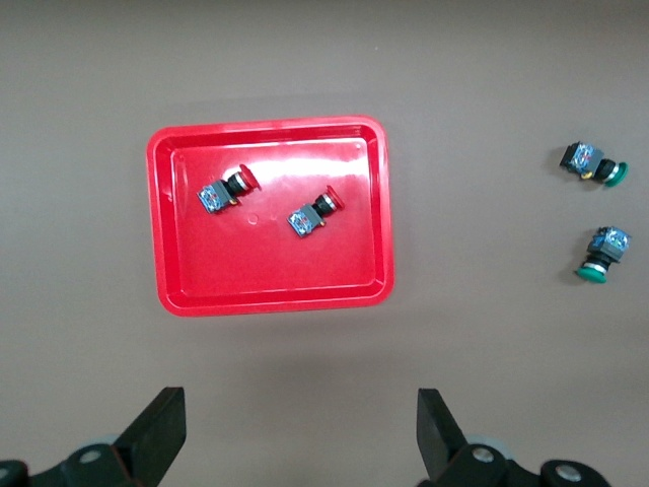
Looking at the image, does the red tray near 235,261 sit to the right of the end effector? No.
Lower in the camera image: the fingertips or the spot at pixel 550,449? The spot at pixel 550,449.
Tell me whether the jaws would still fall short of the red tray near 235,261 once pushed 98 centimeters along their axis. No.
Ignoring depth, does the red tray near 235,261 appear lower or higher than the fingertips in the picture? Higher.
